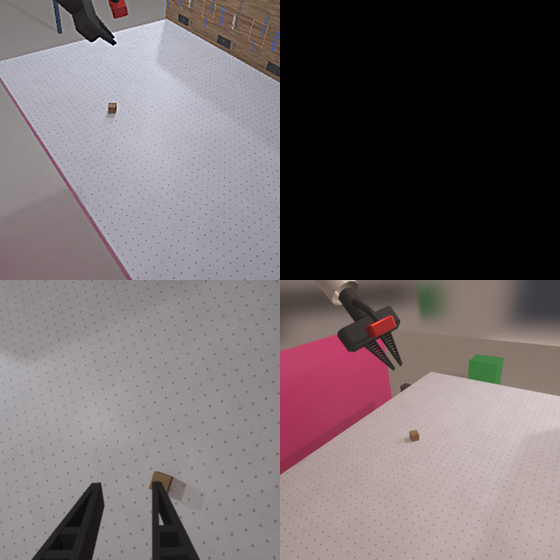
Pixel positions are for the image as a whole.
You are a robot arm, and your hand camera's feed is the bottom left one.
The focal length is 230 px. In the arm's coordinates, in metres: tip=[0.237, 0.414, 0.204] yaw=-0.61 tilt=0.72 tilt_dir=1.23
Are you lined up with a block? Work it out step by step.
Block: pixel (163, 478)
Going straight down, the gripper lands at: (186, 477)
Gap right in the picture ≈ -0.028 m
Gap up in the picture ≈ 0.000 m
Picture right, in the arm's axes = (cos(yaw), sin(yaw)) = (cos(-0.61), sin(-0.61)) = (0.820, -0.573)
Picture up, in the arm's axes = (-sin(yaw), cos(yaw)) = (0.573, 0.820)
Move = gap right * picture right + gap up * picture up = -0.028 * (0.820, -0.573) + 0.000 * (0.573, 0.820) = (-0.023, 0.016) m
Goal = tip + move = (0.237, 0.414) + (-0.023, 0.016) = (0.214, 0.430) m
Length of the move = sqrt((-0.023)^2 + 0.016^2) = 0.028 m
Lined up (within 0.02 m)? 0.028 >= 0.02, so no
